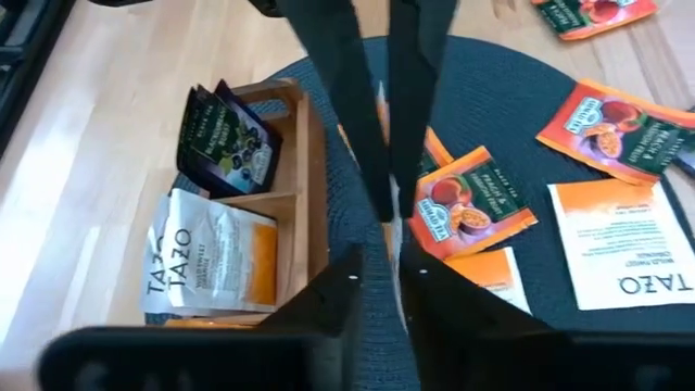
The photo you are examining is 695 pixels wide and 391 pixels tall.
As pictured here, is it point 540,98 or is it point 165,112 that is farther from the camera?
point 165,112

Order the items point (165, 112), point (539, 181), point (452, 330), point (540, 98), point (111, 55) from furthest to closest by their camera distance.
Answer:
1. point (111, 55)
2. point (165, 112)
3. point (540, 98)
4. point (539, 181)
5. point (452, 330)

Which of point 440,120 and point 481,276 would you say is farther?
point 440,120

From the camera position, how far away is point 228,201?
235mm

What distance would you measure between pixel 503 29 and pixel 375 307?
259 mm

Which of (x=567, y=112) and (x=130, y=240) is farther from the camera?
(x=130, y=240)

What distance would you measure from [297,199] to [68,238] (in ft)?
0.799

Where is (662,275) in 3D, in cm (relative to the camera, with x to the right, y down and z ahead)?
(18.1, 4.4, 20.2)

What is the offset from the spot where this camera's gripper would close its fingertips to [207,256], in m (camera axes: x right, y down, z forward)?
(-0.097, 0.016, 0.103)

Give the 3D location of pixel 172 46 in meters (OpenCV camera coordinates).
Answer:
(-0.203, -0.174, 0.397)

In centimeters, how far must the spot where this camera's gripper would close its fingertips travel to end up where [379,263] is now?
13.9

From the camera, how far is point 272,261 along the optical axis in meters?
0.249

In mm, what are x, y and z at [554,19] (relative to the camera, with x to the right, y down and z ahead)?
(172, -152, 294)

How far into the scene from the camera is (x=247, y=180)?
25.6cm

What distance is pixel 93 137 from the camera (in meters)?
0.364

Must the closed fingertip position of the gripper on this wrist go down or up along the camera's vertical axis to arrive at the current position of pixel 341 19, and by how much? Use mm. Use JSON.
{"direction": "up", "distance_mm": 60}

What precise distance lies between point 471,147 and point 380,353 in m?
0.163

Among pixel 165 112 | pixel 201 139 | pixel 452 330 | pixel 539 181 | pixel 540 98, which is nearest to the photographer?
pixel 452 330

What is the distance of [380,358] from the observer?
0.221 meters

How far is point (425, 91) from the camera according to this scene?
85mm

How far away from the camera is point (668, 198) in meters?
0.220

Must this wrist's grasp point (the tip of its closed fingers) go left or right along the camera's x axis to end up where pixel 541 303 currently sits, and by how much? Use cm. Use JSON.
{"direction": "right", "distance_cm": 10.6}

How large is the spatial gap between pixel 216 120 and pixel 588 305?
0.843ft

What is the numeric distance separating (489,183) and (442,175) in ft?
0.107

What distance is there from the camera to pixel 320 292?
7.1 cm

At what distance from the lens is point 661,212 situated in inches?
8.47
